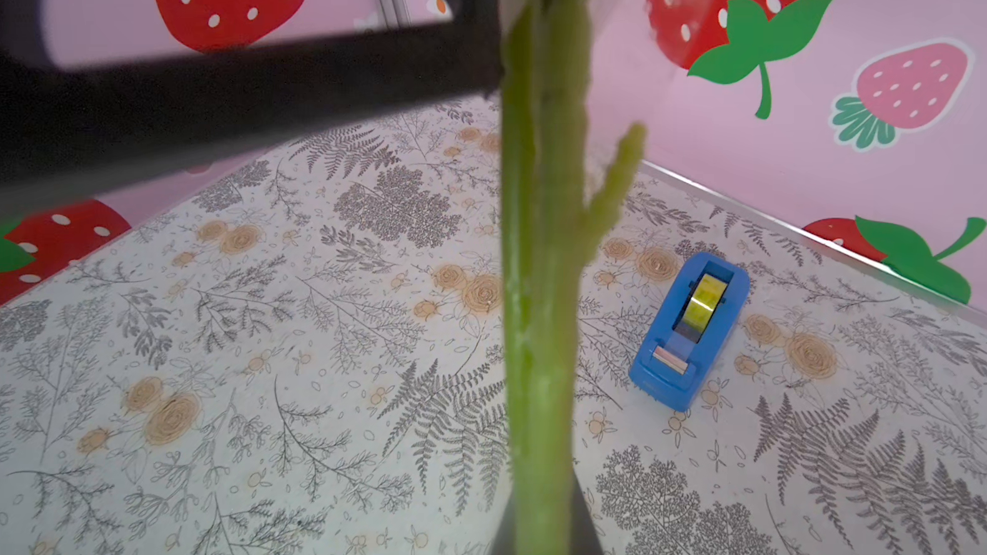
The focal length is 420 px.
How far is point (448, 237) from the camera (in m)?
0.452
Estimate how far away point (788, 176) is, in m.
0.443
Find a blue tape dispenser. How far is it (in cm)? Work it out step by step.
Position in the image: (709, 291)
Edge pixels: (654, 398), (726, 261)
Size in pixels = √((726 − 654)² + (398 − 261)²) = 155 px
Real size ≈ 12.4 cm
Distance from the camera = focal length × real size ÷ size in pixels = 420 × 12.4 ÷ 155 = 33.6 cm
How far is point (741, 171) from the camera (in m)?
0.471
